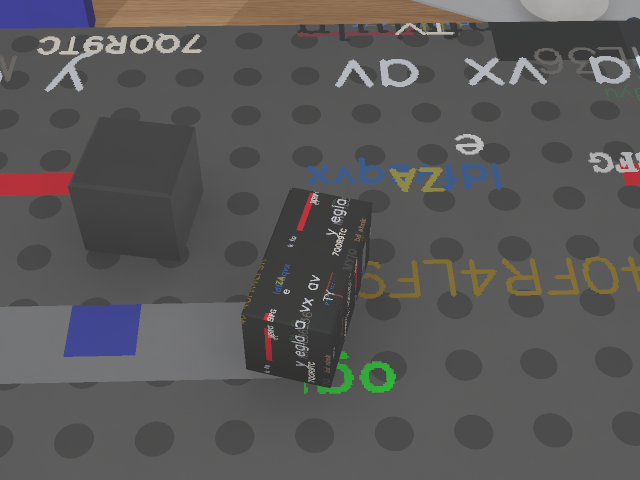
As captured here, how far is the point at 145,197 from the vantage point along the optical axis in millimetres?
394

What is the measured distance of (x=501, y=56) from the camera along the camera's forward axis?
521 mm

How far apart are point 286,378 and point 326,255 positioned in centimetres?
5.3

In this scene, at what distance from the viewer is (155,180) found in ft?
1.30

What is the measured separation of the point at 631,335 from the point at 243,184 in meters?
0.19

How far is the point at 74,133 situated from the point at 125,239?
0.297 feet

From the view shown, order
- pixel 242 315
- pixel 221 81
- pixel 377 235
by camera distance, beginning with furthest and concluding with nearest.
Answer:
pixel 221 81 > pixel 377 235 > pixel 242 315

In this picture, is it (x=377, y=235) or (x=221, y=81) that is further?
(x=221, y=81)

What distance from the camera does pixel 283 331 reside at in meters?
0.36

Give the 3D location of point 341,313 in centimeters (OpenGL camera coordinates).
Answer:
(0.8, -2.8, -36.9)

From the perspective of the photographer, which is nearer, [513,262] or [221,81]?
[513,262]

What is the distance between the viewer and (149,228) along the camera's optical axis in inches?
16.11

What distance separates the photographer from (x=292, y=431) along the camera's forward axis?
370 millimetres

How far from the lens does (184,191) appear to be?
41.5cm

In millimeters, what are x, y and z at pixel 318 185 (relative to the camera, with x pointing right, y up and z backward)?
(-1, 26, -456)

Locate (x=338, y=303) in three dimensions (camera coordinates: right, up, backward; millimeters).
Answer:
(7, -24, -362)

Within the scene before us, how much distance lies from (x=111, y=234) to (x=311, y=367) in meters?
0.11

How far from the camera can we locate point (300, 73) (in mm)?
511

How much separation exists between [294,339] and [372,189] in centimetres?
11.7

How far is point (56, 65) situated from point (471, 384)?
0.28 m

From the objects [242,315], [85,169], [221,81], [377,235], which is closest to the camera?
[242,315]

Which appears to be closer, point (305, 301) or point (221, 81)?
point (305, 301)

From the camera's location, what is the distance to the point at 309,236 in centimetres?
38.4
